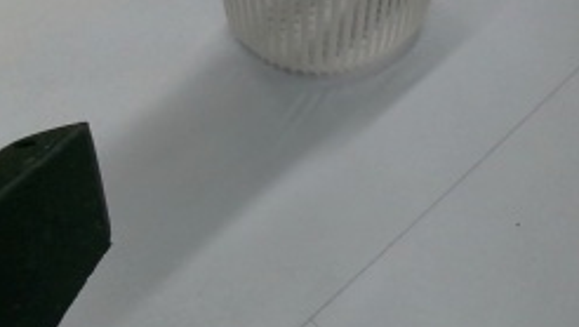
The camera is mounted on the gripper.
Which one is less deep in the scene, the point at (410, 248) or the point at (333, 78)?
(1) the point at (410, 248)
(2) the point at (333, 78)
(1) the point at (410, 248)
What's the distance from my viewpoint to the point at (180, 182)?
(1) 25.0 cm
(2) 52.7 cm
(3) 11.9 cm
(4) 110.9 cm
(1) 25.0 cm
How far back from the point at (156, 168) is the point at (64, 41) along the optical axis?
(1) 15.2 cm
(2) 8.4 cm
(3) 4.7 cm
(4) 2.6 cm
(3) 4.7 cm
